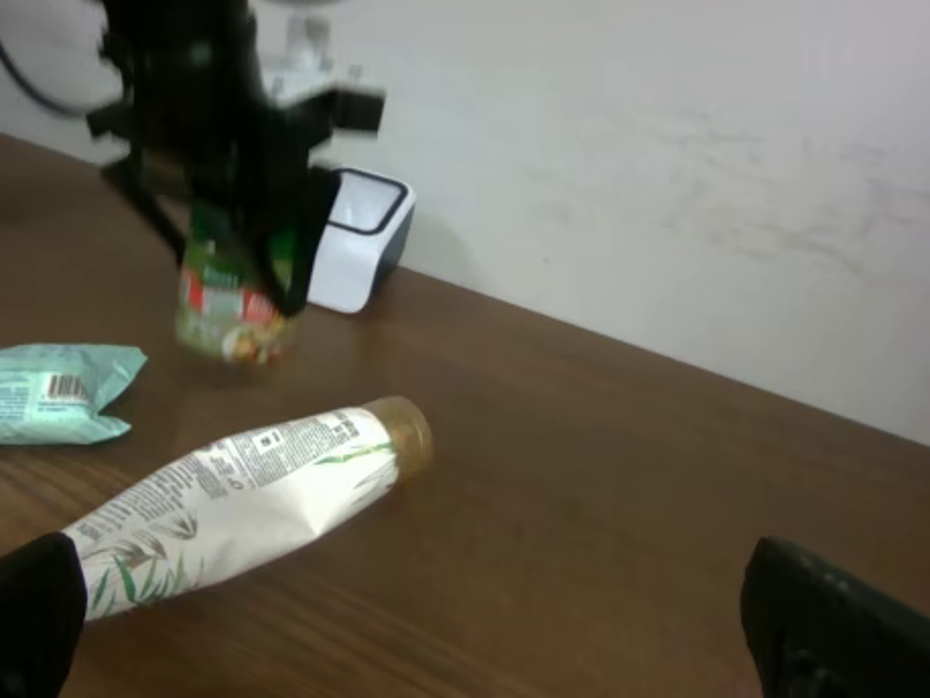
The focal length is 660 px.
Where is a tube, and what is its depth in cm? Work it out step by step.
Location: (269, 487)
Endpoints: (222, 442), (272, 559)
Apparent span = √((272 − 222)² + (559 − 442)²) = 127 px
Physical span ≈ 6.0 cm
Distance = focal length × physical span ÷ apparent span = 660 × 6.0 ÷ 127 = 31.2 cm
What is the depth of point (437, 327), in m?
0.570
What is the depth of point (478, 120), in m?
0.590
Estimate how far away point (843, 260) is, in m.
0.533
